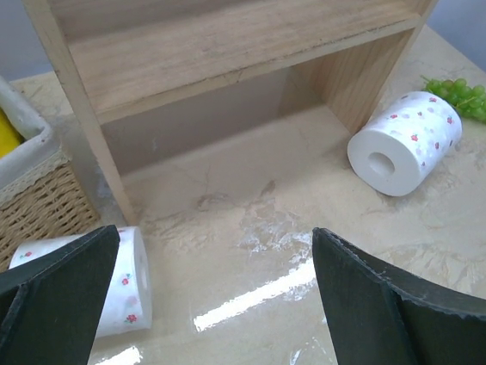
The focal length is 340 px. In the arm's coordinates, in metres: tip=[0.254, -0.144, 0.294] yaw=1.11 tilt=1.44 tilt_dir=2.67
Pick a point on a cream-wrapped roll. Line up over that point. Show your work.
Cream-wrapped roll: at (126, 312)
Where the gripper would land: (213, 339)
Gap right in the picture: about -0.082 m
Gap up in the picture: about 0.011 m
Picture right, in the arm's axes = (cos(yaw), sin(yaw)) = (cos(1.11), sin(1.11)) = (0.445, 0.896)
Picture up, in the arm's axes = (-sin(yaw), cos(yaw)) = (-0.896, 0.445)
Move = gap right * picture right + gap up * picture up = -0.082 * (0.445, 0.896) + 0.011 * (-0.896, 0.445) = (-0.046, -0.069) m
Target = tip + move = (0.254, -0.144) + (-0.046, -0.069) = (0.208, -0.213) m
Distance to move = sqrt((-0.046)^2 + (-0.069)^2) = 0.083 m
Lined up to begin with (within 0.02 m)? 0.083 >= 0.02, so no
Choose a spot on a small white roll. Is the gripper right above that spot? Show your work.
Small white roll: at (396, 151)
Where the gripper would land: (213, 339)
Gap right in the picture: about 0.232 m
Gap up in the picture: about 0.211 m
Picture right, in the arm's axes = (cos(yaw), sin(yaw)) = (cos(1.11), sin(1.11)) = (0.445, 0.896)
Picture up, in the arm's axes = (-sin(yaw), cos(yaw)) = (-0.896, 0.445)
Move = gap right * picture right + gap up * picture up = 0.232 * (0.445, 0.896) + 0.211 * (-0.896, 0.445) = (-0.086, 0.302) m
Target = tip + move = (0.254, -0.144) + (-0.086, 0.302) = (0.168, 0.158) m
Distance to move = sqrt((-0.086)^2 + 0.302^2) = 0.314 m
Lined up (within 0.02 m)? 0.314 >= 0.02, so no
